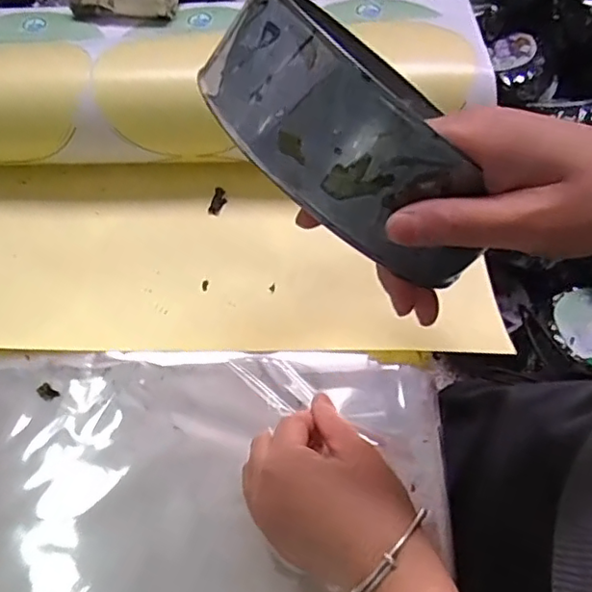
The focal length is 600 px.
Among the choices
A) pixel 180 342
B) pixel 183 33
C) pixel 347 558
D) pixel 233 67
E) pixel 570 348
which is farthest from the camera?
pixel 570 348

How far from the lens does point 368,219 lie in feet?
0.883

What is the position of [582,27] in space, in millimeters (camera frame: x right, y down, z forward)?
(501, -472, 1115)

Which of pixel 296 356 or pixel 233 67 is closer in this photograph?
pixel 233 67

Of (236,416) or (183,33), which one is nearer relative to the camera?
(236,416)

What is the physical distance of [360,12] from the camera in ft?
1.878

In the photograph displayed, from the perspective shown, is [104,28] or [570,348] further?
[570,348]

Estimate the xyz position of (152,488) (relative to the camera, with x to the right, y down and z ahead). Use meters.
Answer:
(-0.101, 0.135, 0.410)

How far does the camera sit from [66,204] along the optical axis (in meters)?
0.522

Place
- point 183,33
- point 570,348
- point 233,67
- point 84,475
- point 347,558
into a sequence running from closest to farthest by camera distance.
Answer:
point 233,67 → point 347,558 → point 84,475 → point 183,33 → point 570,348

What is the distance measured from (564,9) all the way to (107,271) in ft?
3.335

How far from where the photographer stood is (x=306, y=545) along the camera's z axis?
339 millimetres

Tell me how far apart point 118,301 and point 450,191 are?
298 millimetres

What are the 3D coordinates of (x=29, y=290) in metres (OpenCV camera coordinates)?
(-0.218, -0.004, 0.472)

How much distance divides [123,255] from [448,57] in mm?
321

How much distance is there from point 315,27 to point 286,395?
26.0 cm

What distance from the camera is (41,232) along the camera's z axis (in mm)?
500

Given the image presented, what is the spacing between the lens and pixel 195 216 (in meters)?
0.517

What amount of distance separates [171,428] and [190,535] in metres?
0.074

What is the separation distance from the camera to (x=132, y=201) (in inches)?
20.60

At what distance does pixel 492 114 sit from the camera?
25.9 centimetres

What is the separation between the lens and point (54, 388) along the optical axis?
1.405 ft
